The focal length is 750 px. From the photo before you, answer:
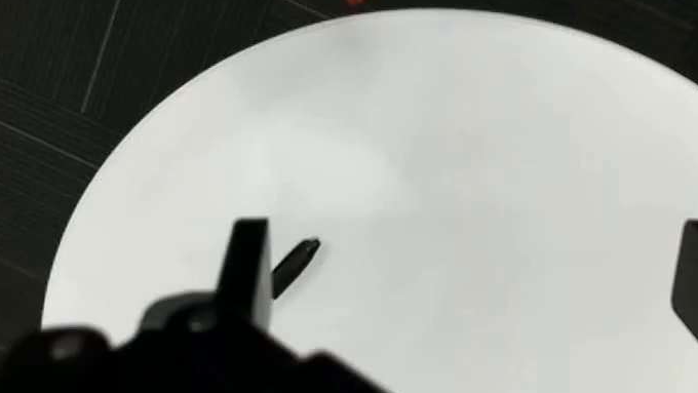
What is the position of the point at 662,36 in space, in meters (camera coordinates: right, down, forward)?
(0.477, -0.245, 1.150)

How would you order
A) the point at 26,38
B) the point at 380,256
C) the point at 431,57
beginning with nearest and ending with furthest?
the point at 431,57, the point at 380,256, the point at 26,38

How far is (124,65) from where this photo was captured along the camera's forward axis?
1289 millimetres

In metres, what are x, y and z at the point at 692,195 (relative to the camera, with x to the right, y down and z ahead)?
(0.221, -0.001, 0.492)

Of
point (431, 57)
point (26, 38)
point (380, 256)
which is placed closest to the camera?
point (431, 57)

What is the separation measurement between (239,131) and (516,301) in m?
0.224

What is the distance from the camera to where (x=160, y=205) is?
21.26 inches

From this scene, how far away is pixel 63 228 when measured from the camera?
4.655 feet

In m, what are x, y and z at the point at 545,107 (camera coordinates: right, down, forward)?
(0.126, -0.058, 0.484)

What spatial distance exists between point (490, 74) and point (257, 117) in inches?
6.13

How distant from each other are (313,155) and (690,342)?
28.4 centimetres

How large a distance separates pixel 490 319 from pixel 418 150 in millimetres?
133

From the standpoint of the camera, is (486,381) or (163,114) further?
(486,381)

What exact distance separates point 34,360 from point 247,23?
3.878ft

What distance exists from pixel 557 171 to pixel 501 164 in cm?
3.7

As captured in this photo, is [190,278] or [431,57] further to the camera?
[190,278]

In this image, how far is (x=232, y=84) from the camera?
495 millimetres

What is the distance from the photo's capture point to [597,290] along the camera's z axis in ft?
1.702

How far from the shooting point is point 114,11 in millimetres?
1259

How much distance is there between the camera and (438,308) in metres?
0.538

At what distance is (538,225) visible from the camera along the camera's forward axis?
1.673 ft

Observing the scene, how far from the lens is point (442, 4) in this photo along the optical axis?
1.177 m

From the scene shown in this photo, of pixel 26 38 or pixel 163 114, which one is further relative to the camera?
pixel 26 38
